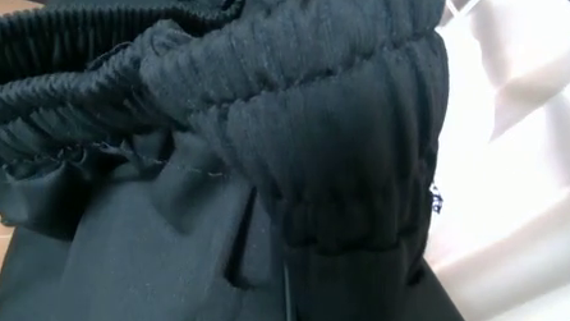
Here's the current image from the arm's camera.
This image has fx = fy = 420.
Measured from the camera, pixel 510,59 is five hundred eighty-one millimetres away.
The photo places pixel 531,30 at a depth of five hundred fifty-nine millimetres.
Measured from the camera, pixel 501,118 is five hundred eighty-three millimetres away.
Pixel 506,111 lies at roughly five hundred eighty-one millimetres from the camera.
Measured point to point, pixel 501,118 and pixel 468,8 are one hundred sixty-seven millimetres apart.
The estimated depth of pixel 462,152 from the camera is five hundred forty-one millimetres.
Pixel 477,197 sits six hundred fourteen millimetres from the camera.
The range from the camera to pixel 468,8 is six hundred five millimetres.
